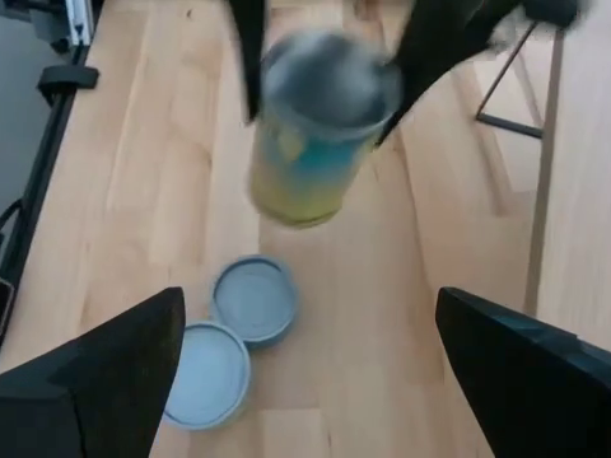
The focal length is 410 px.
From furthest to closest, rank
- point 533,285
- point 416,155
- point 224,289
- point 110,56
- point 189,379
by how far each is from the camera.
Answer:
point 110,56 > point 416,155 > point 224,289 > point 189,379 > point 533,285

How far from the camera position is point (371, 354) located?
31.1 cm

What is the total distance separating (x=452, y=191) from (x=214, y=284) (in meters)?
0.231

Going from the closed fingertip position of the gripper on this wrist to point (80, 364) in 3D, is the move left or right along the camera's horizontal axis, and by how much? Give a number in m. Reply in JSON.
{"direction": "left", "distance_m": 0.039}

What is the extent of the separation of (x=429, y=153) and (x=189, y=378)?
0.297 m

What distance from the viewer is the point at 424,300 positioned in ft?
1.096

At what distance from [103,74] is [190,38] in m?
0.105

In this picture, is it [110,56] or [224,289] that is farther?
[110,56]

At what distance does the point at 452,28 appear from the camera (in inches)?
7.29

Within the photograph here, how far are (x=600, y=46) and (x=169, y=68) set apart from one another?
1.238ft

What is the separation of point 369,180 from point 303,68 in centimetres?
20.0

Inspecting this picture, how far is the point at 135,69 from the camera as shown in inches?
17.18

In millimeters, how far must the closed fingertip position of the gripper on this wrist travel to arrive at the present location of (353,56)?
145

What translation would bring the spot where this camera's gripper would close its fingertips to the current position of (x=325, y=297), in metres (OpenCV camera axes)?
(0.012, 0.035, 0.221)

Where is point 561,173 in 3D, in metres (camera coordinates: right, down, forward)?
(0.131, -0.028, 0.219)

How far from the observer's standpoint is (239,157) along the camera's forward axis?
0.389m

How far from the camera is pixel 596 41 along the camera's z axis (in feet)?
0.877

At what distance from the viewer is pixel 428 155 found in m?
0.403

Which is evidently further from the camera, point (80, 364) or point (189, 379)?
point (189, 379)

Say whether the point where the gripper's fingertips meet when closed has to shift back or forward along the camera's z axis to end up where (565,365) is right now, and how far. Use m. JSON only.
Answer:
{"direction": "back", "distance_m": 0.040}

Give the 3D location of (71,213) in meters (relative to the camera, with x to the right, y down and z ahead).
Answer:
(-0.206, -0.014, 0.349)

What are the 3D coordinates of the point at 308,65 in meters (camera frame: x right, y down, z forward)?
(0.001, -0.079, 0.199)

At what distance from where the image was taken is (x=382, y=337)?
0.318m

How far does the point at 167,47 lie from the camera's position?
0.455 m

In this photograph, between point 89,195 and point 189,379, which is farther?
point 89,195

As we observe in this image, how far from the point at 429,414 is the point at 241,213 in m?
0.214

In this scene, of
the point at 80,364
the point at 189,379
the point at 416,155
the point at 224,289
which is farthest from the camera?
the point at 416,155
